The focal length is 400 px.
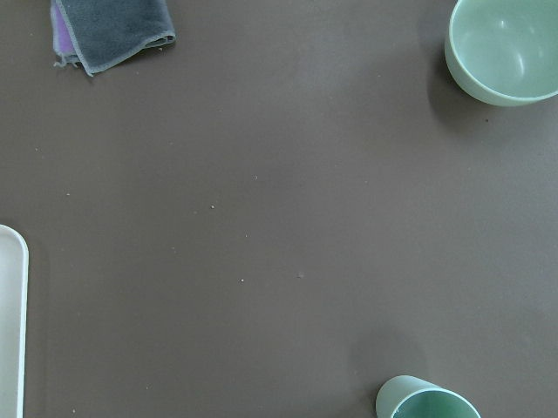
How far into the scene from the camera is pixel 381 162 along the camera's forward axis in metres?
0.427

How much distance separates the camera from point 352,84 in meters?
0.441

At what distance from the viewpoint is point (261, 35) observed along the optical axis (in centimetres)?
45.1

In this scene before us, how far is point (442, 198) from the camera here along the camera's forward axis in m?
0.421

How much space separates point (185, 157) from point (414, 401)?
13.19 inches

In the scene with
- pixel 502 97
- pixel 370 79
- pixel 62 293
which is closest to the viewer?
pixel 502 97

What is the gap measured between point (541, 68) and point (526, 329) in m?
0.268

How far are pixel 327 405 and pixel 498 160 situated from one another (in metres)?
0.307

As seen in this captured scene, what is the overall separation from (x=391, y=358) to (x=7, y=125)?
0.470 metres

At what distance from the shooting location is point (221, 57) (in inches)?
17.57

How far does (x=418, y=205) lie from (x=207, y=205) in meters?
0.219

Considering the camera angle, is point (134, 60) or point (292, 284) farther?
point (134, 60)

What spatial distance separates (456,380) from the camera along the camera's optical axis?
393mm

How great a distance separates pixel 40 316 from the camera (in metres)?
0.403

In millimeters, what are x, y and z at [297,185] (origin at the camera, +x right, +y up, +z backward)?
(19, 24, -424)

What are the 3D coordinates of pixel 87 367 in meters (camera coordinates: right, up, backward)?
(-0.189, -0.157, -0.395)

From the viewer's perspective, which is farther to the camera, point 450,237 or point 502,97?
point 450,237

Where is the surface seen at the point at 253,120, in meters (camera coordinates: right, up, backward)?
(-0.029, 0.094, -0.435)

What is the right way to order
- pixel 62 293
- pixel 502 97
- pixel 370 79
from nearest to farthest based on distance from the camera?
pixel 502 97 → pixel 62 293 → pixel 370 79

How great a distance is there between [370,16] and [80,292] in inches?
16.89

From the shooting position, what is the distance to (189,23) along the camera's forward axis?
45.3cm

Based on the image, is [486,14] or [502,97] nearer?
[502,97]

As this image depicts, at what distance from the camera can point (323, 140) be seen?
16.99 inches
